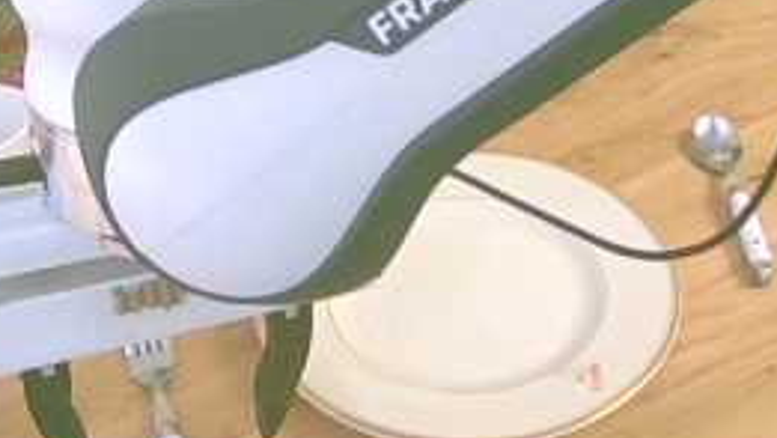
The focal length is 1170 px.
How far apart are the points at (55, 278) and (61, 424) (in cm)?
8.9
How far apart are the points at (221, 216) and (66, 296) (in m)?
0.204
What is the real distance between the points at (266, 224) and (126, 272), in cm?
20.3
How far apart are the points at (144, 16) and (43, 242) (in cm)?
18.6
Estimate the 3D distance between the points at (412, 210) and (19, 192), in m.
0.217
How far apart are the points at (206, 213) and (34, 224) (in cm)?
18.1
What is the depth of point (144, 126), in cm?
29.6
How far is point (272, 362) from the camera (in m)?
0.548
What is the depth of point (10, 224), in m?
0.448
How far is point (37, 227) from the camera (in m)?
0.451
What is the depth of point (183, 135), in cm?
29.2
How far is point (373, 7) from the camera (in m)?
0.271
